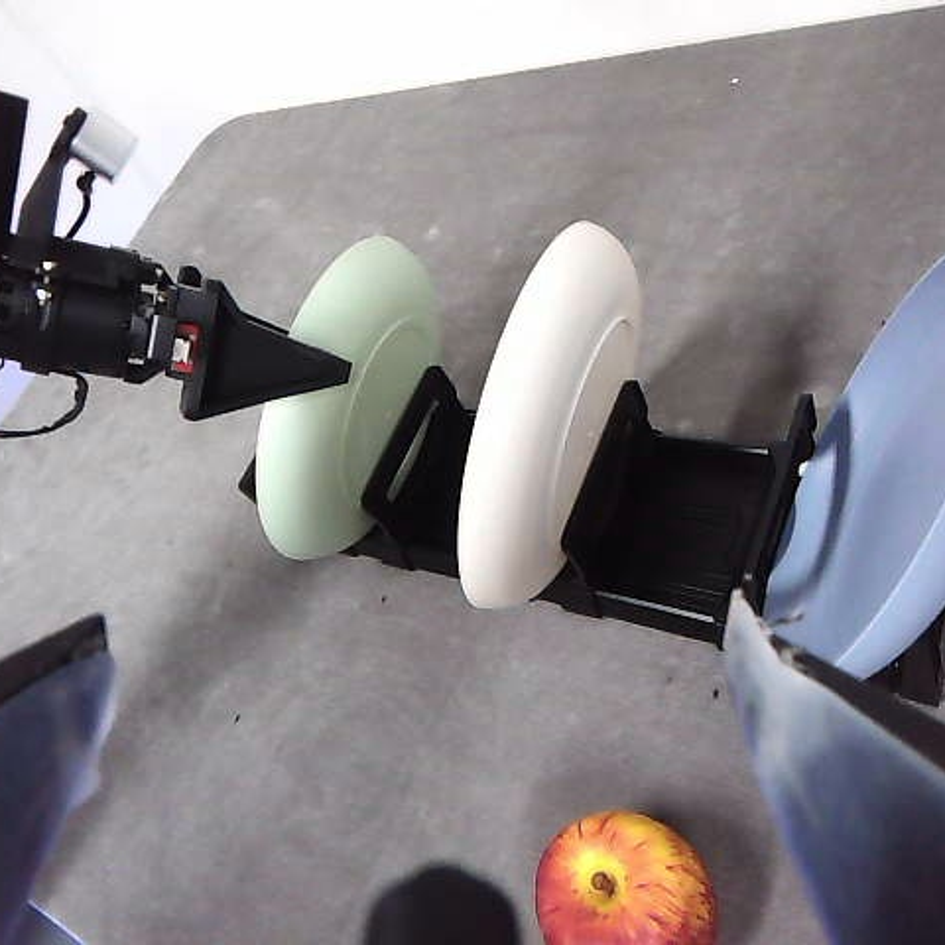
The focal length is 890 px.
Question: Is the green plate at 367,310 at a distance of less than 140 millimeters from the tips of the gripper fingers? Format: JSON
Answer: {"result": false}

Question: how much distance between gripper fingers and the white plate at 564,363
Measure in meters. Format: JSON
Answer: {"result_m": 0.250}

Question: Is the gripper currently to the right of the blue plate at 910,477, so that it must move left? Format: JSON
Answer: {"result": false}

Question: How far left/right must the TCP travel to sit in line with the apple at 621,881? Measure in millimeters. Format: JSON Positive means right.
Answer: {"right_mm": 78}

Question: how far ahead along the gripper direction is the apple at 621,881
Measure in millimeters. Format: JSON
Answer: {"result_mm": 161}

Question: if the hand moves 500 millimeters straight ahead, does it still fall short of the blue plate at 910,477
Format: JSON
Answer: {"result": false}

